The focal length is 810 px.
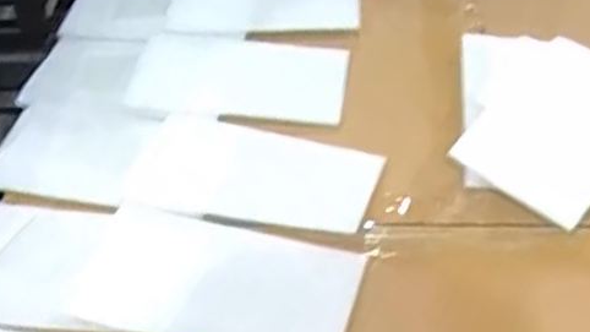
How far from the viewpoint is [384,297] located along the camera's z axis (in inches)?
16.44

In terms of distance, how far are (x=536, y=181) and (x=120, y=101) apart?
280 mm

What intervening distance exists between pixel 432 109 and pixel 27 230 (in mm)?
267

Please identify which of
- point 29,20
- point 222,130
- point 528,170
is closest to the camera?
point 528,170

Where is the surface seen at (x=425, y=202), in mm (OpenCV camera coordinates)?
(76, 21, 471)

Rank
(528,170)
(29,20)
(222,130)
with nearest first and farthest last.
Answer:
(528,170)
(222,130)
(29,20)

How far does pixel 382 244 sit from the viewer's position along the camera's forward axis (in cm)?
44.8

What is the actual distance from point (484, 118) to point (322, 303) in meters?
0.151

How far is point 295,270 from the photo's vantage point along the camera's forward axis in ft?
1.426

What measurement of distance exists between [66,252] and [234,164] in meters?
0.117

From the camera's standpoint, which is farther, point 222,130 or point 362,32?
point 362,32

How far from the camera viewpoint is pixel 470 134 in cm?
46.7

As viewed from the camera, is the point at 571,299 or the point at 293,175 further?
the point at 293,175

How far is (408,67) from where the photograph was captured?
0.567m

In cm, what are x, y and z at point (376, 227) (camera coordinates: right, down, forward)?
(4.6, 3.5, 45.8)

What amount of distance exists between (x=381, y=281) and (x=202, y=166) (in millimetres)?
138

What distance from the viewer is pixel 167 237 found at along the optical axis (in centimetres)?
45.4

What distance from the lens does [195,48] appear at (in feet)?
1.943

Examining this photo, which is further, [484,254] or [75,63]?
[75,63]

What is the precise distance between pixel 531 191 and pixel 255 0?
28.4cm

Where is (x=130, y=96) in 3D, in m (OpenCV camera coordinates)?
(-0.114, -0.048, 0.561)

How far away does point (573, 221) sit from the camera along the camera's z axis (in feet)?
1.454

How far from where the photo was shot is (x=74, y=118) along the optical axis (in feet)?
1.783
